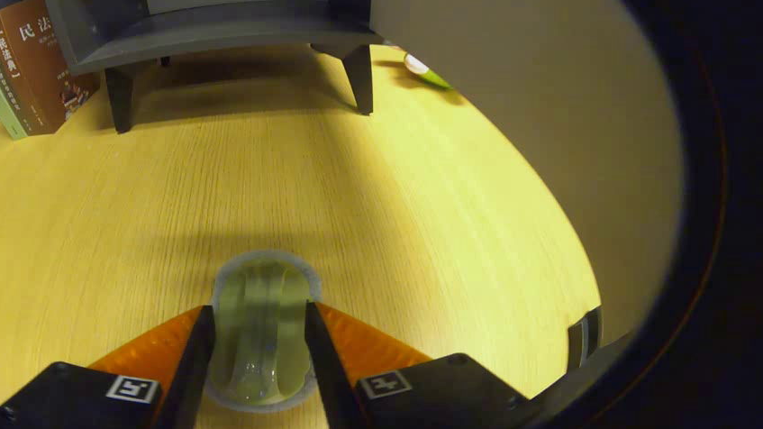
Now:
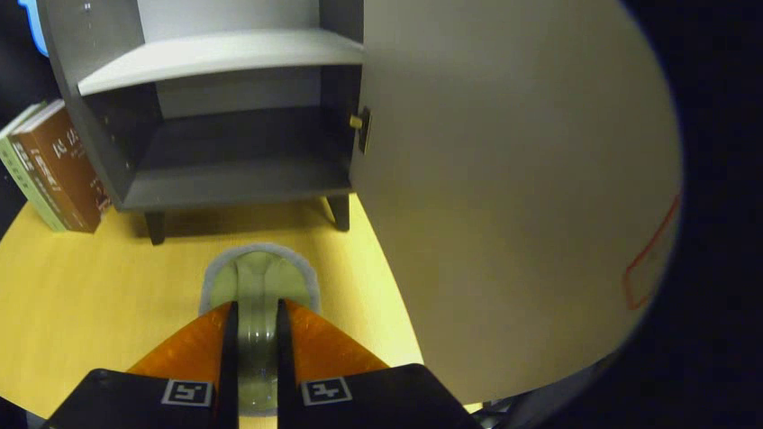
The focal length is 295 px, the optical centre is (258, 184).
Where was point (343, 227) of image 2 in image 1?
[366, 110]
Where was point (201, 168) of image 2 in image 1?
[183, 30]
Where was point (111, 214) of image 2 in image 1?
[79, 112]
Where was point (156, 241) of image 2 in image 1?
[122, 129]
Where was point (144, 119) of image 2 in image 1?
[127, 6]
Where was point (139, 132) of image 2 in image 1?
[117, 10]
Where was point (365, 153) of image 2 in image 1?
out of view
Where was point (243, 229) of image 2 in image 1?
[235, 110]
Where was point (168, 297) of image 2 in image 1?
[123, 190]
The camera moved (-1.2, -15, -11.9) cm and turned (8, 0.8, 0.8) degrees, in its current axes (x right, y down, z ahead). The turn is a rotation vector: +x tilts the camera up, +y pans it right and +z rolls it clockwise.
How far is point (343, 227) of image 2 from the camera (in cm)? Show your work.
Match in image 1: (366, 110)
Lens distortion: too large to triangulate
Depth ≈ 49.3 cm
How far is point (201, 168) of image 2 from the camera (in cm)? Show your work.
Match in image 1: (183, 30)
Lens distortion: too large to triangulate
Depth ≈ 47.3 cm
